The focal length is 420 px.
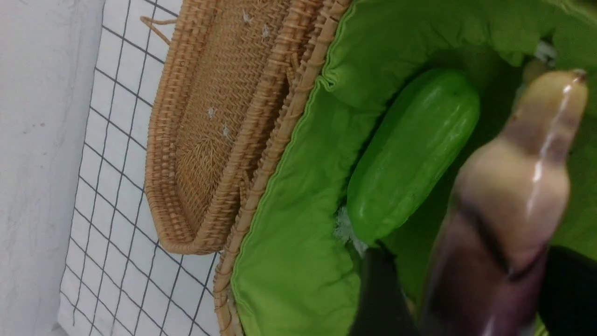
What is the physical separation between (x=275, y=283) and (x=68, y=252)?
46.5 centimetres

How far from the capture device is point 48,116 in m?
0.51

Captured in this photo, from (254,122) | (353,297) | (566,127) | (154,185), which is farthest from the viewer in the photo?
(154,185)

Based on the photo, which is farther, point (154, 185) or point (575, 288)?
point (154, 185)

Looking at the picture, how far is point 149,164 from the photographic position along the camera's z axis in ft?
1.26

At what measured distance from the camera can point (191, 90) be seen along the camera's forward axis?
357 mm

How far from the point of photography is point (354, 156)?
0.27 meters

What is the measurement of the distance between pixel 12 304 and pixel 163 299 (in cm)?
27.1

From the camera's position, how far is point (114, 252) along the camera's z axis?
1.757ft

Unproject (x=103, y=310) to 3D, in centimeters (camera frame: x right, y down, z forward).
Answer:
(-26.7, 18.4, 56.9)

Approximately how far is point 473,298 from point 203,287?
382 mm

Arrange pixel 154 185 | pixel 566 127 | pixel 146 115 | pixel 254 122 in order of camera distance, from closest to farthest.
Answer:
pixel 566 127
pixel 254 122
pixel 154 185
pixel 146 115

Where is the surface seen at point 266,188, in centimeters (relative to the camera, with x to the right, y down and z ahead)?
(-1.9, 0.8, 22.2)

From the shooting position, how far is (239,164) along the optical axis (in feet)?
0.81

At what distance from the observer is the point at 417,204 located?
249 mm

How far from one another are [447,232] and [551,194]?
2.6cm

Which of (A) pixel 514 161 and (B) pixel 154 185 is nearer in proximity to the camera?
(A) pixel 514 161

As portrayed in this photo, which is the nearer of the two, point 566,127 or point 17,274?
point 566,127

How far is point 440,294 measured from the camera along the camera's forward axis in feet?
0.36

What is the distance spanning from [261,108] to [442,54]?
0.10m

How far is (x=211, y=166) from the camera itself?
1.064ft

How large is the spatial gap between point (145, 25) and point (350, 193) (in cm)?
31.0

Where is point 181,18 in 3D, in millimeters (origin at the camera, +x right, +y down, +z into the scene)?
(-96, -124, 338)
